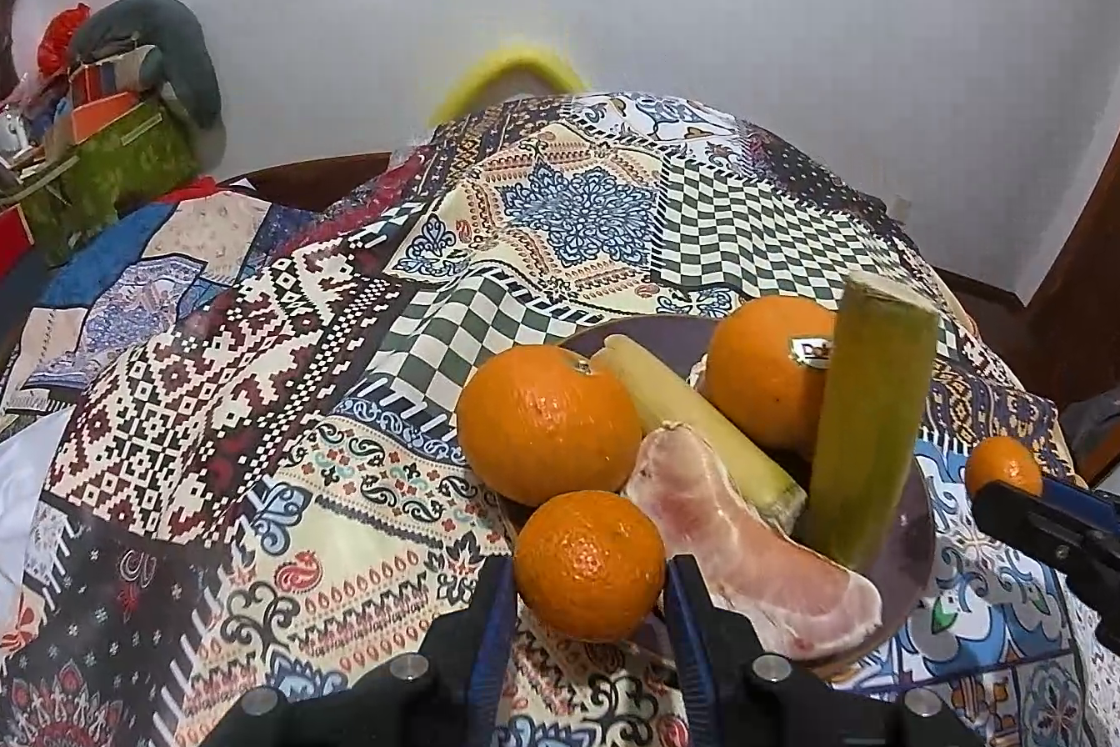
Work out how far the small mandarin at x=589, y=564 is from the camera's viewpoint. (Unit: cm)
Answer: 10.9 centimeters.
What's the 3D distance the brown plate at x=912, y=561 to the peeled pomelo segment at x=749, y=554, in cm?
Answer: 8.5 centimeters.
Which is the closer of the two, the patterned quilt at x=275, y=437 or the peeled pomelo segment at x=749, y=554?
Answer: The peeled pomelo segment.
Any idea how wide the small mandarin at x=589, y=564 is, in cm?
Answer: 3.5 centimeters.
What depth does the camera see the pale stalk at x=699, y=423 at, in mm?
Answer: 187 millimeters.
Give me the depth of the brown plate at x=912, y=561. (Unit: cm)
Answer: 17.7 centimeters.
